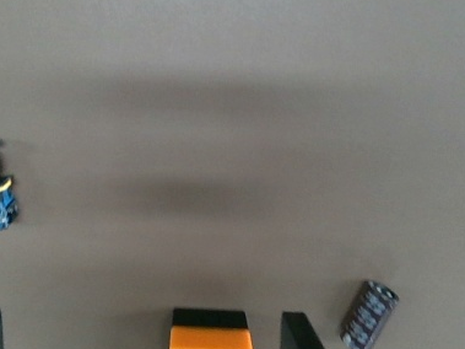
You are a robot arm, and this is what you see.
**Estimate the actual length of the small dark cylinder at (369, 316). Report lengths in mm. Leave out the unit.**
67

